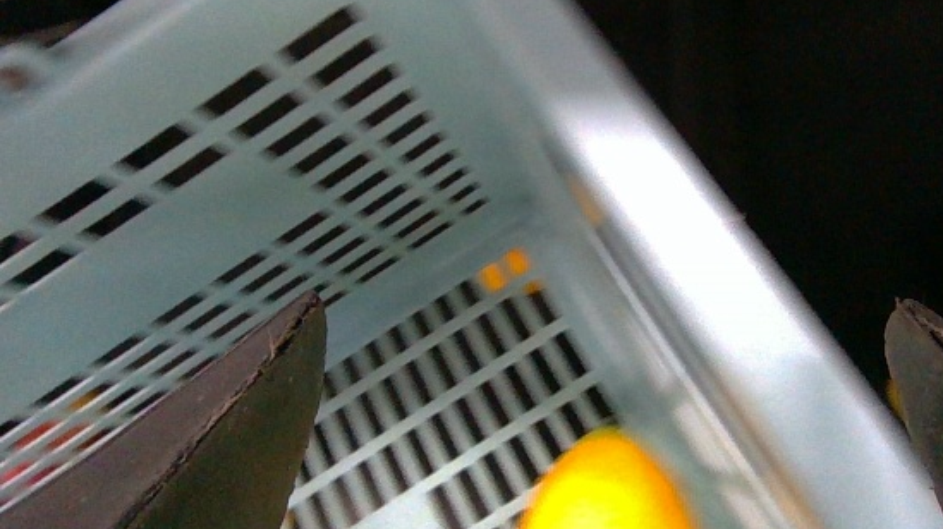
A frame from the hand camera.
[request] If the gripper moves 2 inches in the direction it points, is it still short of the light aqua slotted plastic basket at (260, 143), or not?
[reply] yes
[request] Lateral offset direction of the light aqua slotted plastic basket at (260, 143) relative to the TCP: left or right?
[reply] Left, no doubt.
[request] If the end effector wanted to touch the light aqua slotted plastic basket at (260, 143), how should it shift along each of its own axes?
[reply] Move 3.9 inches left, 1.3 inches down and 4.5 inches forward.
